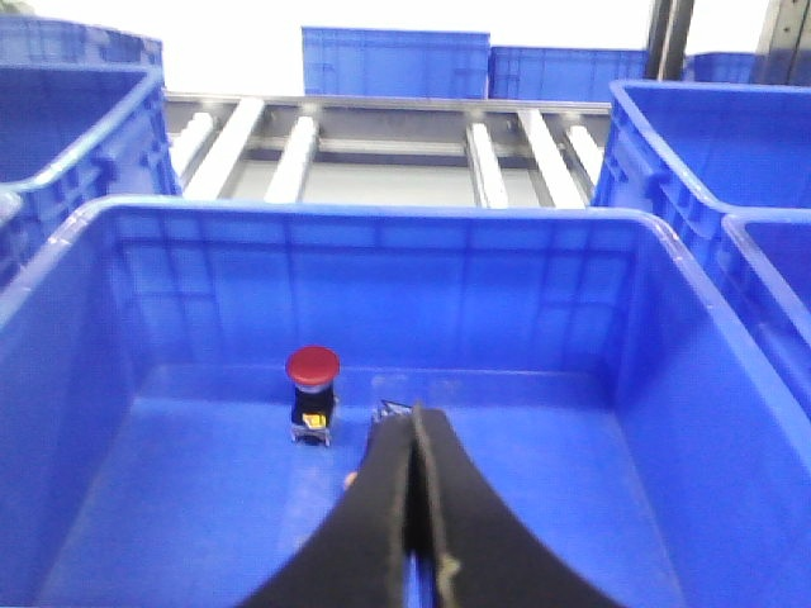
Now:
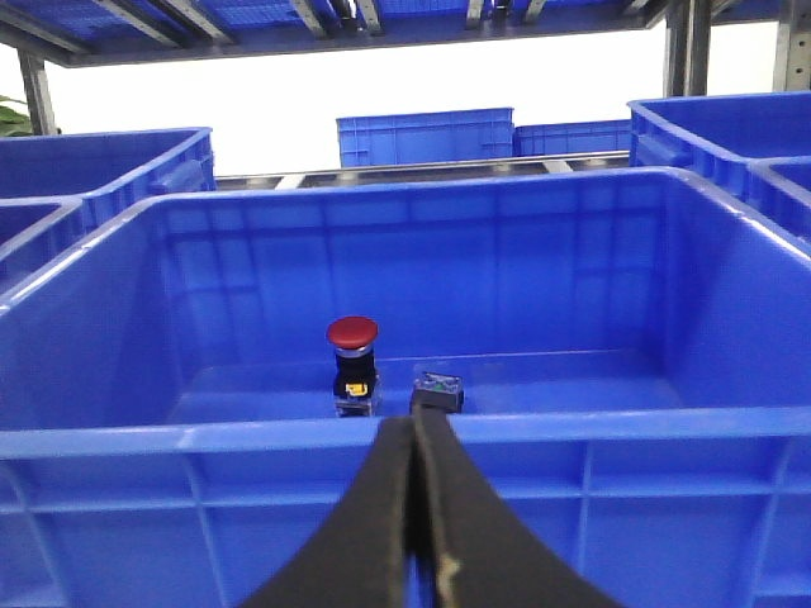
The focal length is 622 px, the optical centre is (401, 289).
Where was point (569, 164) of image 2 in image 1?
[544, 117]
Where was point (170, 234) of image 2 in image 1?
[119, 240]
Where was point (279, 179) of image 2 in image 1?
[236, 104]
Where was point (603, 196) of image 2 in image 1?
[576, 237]
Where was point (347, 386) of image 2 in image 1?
[304, 417]
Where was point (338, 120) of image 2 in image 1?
[304, 28]
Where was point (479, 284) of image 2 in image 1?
[443, 308]
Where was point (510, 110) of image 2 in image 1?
[486, 36]
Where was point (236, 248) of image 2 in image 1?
[191, 258]
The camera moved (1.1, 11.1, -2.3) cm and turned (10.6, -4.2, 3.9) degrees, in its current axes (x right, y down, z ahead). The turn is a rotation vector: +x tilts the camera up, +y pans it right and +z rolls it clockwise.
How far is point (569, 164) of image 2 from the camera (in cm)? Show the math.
Same point in image 1: (544, 117)
Lens distortion: small
Corrected for the turn = (544, 117) rotated by (-10.6, 4.2, -3.9) degrees = (579, 223)
Shift in y = 223 - 164 = 59 px
Pixels from centre = 223 - 289 = -66 px
Depth = (focal length · move down - pixels from centre · move ahead) / shift = (622 · 11.1 - (-66) · (-2.3)) / 59 = (6904.2 - 151.8) / 59 = 6752.4 / 59 = 114.4 cm
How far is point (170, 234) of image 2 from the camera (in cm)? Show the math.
Same point in image 1: (119, 240)
Lens distortion: small
Corrected for the turn = (119, 240) rotated by (-10.6, 4.2, -3.9) degrees = (172, 372)
Shift in y = 372 - 234 = 138 px
Pixels from centre = 372 - 289 = 83 px
Depth = (focal length · move down - pixels from centre · move ahead) / shift = (622 · 11.1 - 83 · (-2.3)) / 138 = (6904.2 - (-190.9)) / 138 = 7095.1 / 138 = 51.4 cm
